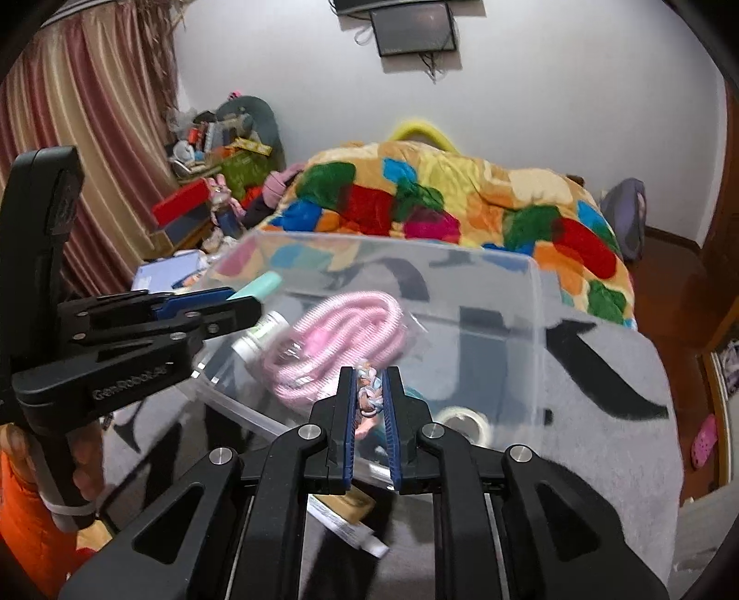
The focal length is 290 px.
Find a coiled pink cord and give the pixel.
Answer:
(323, 341)

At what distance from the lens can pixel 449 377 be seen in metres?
0.199

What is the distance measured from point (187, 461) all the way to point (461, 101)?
1.669 metres

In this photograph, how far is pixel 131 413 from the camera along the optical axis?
0.207 m

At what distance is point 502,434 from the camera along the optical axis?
157mm

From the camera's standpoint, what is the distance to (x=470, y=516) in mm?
45

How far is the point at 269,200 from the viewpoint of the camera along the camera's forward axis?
0.916m

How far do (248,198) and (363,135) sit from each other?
79.6 centimetres

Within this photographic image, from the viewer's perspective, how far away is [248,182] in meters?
1.469

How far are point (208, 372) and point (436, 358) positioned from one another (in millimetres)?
200

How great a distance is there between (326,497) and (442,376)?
0.118 m

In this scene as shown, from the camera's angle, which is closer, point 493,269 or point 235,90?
point 493,269

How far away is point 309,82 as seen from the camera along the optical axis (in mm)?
1248

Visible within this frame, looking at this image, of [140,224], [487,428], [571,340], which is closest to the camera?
[487,428]

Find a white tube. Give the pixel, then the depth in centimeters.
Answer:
(345, 530), 12.0 centimeters

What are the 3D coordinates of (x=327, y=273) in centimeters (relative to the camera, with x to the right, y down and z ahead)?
(-3.2, -3.0, 25.7)

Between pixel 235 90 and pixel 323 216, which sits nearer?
pixel 323 216

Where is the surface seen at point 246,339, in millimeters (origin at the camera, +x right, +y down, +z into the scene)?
(-95, 27, 217)

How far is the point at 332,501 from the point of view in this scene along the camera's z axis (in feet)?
0.428
